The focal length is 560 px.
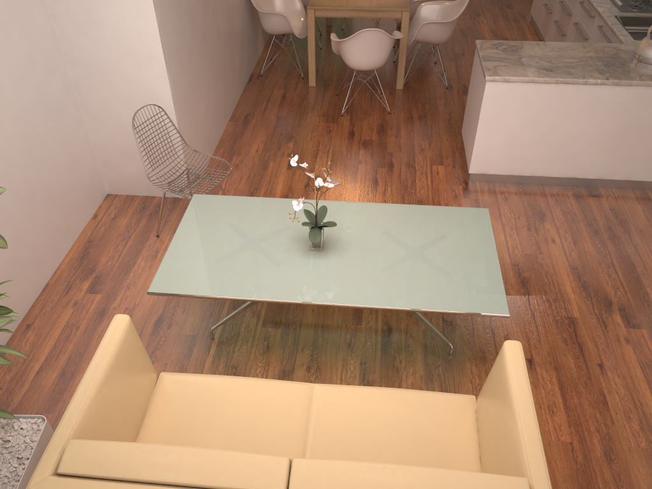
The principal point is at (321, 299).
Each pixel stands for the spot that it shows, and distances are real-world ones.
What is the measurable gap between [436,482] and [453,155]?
12.5 ft

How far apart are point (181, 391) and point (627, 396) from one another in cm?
241

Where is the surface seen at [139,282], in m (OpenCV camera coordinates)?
(-1.25, -0.11, 3.85)

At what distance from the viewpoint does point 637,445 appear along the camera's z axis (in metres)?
2.90

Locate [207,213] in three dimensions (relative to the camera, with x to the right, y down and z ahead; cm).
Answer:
(-70, -53, 346)

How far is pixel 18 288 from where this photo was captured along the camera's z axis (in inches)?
139

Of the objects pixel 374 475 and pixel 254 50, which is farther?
pixel 254 50

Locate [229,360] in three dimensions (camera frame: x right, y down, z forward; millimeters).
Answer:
(-549, 362, 3336)

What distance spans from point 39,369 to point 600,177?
4.35m

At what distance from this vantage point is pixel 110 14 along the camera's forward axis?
3.66 metres

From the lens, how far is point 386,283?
117 inches

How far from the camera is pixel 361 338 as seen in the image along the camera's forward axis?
3.45 m

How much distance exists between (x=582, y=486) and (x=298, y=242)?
1931mm

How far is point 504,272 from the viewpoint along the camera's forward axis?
3882 millimetres

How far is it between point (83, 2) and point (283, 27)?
279 cm

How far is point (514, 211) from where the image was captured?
4.42 metres

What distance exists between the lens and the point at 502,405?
7.36 feet

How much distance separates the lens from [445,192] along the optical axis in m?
4.61

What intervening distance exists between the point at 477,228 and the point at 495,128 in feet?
4.78

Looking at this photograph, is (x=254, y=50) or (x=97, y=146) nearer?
(x=97, y=146)

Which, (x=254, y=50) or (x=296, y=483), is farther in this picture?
(x=254, y=50)

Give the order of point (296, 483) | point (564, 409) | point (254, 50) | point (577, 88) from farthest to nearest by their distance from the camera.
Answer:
point (254, 50), point (577, 88), point (564, 409), point (296, 483)

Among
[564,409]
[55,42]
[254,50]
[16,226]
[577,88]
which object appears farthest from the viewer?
[254,50]
